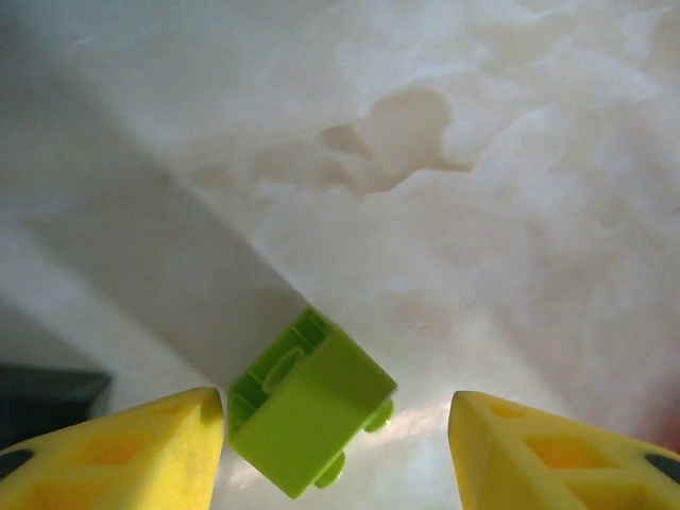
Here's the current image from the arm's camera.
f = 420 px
To grasp the lime green brick, the gripper must open about 1.3 inches.
Between the lime green brick and the table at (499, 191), the one that comes first in depth is the lime green brick.
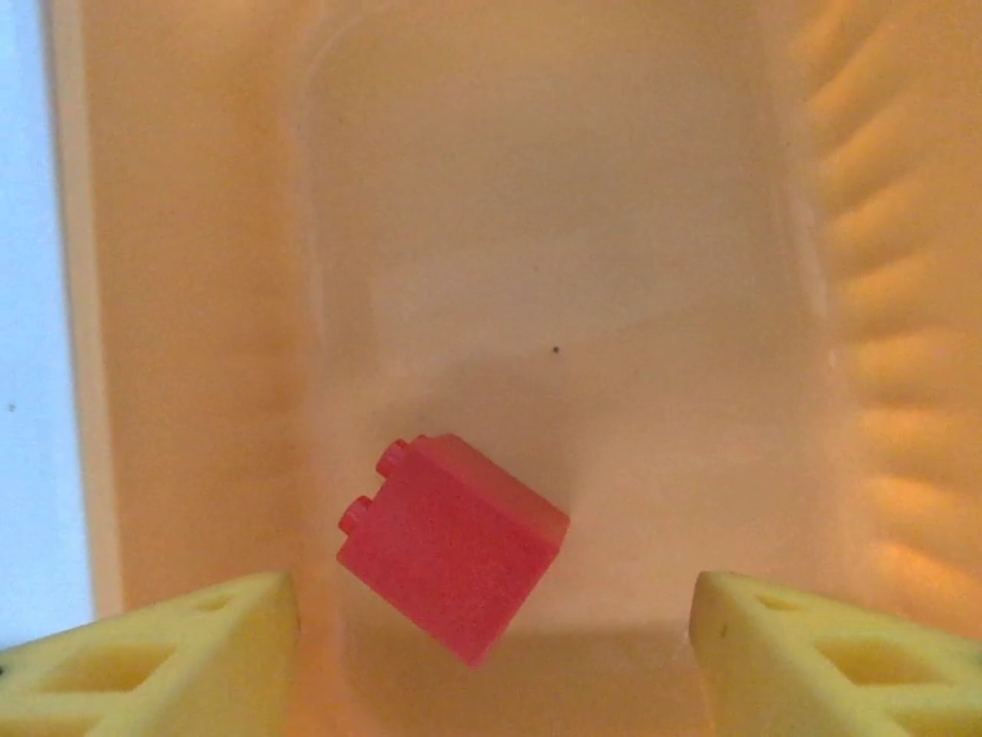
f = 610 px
To grasp the red lego, the gripper must open about 1.5 inches.
Between the orange tray and the red lego, the one that comes first in depth is the red lego.
